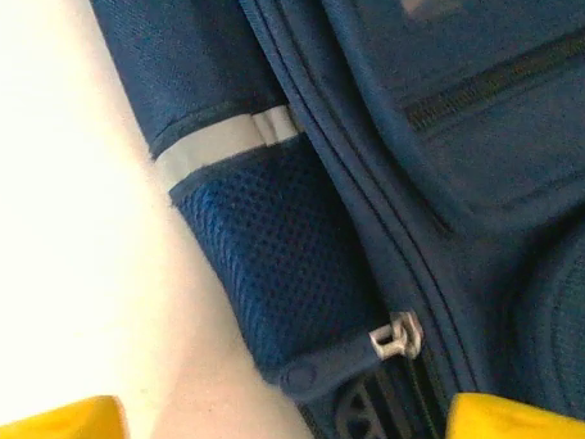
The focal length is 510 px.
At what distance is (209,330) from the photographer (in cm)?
18.3

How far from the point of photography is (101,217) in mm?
172

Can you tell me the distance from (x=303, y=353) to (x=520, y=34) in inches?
4.60

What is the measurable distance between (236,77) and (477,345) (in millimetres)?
106

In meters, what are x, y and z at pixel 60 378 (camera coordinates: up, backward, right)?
(-0.053, -0.166, -0.078)

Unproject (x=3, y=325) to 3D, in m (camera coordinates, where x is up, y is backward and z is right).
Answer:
(-0.035, -0.161, -0.095)

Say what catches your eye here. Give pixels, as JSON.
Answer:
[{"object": "mesh pocket", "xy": [272, 274]}]

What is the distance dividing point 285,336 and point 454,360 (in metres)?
0.050

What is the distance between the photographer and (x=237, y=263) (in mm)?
146

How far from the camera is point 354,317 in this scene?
15.4 centimetres

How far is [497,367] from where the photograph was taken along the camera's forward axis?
15.1cm

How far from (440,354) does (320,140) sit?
72mm

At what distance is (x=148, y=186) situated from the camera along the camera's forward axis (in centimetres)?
17.8

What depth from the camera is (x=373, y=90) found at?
13.9cm

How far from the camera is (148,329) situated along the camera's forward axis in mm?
176
